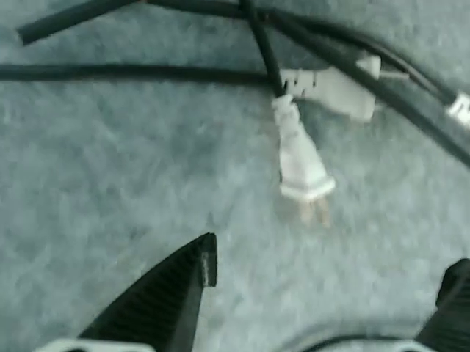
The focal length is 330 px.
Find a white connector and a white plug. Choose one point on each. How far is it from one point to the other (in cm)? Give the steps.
White connector: pixel (459, 110), depth ≈ 14.2 cm
White plug: pixel (305, 182), depth ≈ 13.5 cm
Difference in the image plane ≈ 7.4 cm
Depth difference = 14.2 - 13.5 = 0.7 cm
Distance = √(difference in the image plane² + depth difference²) = √(7.4² + 0.7²) = 7.4 cm
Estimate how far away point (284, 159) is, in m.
0.139
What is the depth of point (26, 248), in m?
0.140
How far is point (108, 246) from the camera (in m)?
0.143
